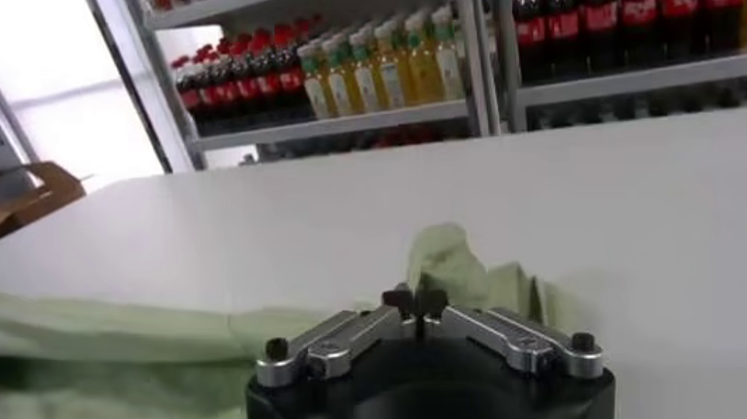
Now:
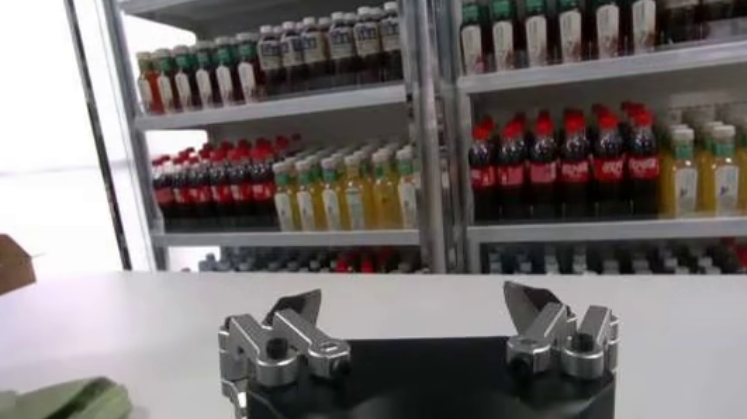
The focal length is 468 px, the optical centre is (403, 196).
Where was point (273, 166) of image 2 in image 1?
[298, 51]
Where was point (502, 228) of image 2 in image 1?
[552, 87]
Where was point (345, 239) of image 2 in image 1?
[385, 120]
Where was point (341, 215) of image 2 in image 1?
[378, 95]
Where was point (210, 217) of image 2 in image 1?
[241, 115]
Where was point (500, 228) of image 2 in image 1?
[549, 88]
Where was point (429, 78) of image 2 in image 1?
out of view
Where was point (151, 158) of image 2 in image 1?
[169, 60]
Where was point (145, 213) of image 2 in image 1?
[175, 120]
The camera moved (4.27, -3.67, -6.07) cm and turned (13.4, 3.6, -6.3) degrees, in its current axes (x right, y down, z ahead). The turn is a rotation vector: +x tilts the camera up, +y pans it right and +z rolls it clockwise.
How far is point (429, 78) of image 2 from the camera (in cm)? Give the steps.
In image 1: out of view, so can't triangulate
Depth ≈ 100.0 cm
